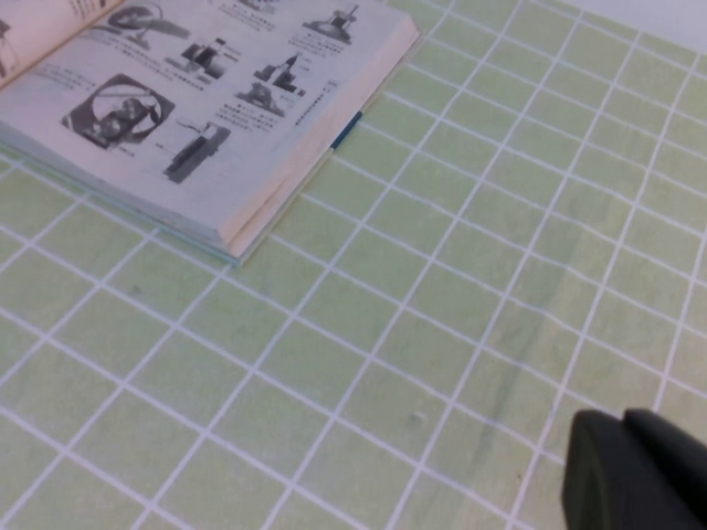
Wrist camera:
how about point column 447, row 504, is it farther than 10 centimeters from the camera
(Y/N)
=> Y
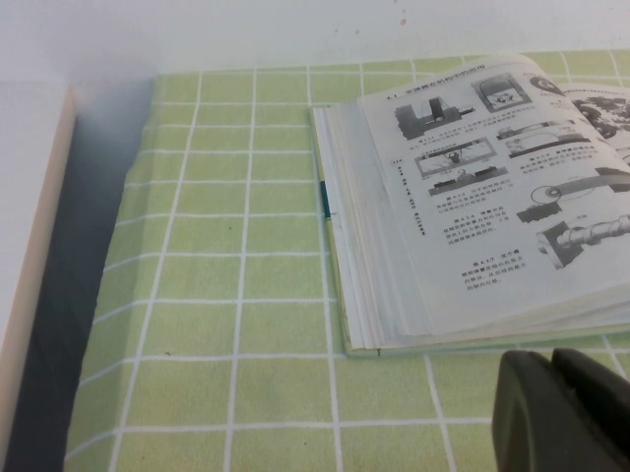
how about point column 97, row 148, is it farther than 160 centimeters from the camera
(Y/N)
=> N
